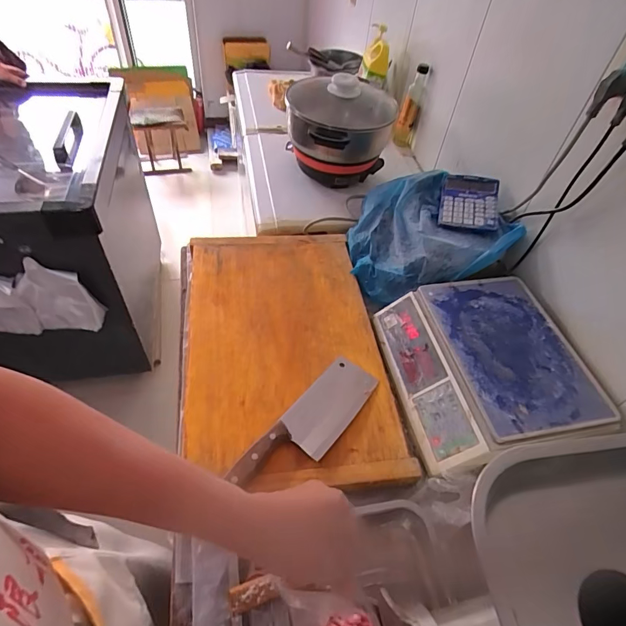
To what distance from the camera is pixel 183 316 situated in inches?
32.40

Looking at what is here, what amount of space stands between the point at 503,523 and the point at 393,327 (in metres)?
0.56

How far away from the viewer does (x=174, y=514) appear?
330 mm

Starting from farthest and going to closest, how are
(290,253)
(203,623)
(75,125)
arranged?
(75,125) → (290,253) → (203,623)

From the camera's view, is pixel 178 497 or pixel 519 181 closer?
pixel 178 497

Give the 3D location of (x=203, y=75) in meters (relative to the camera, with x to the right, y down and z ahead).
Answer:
(-0.682, -1.476, 2.497)

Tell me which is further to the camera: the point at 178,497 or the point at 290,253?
the point at 290,253

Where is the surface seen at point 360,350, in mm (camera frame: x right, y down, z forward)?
(91, 71, 764)

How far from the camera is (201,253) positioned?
911mm

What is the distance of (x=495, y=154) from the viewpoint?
4.214ft

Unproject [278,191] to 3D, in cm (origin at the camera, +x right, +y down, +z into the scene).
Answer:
(-10.7, -38.0, 125.7)

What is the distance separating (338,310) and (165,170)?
2227 mm

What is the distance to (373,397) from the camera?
2.292 ft

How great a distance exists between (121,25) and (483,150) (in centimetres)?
214.7

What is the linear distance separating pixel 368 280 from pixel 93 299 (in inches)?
32.41

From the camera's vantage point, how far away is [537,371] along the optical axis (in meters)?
0.69

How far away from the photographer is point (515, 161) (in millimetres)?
1273

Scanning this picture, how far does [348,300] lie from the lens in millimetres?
848

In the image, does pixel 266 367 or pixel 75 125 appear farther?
pixel 75 125

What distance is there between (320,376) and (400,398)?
0.15 metres

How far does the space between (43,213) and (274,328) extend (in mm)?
687

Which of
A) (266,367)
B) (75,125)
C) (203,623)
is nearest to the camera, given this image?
(203,623)

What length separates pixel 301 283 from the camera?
876 mm
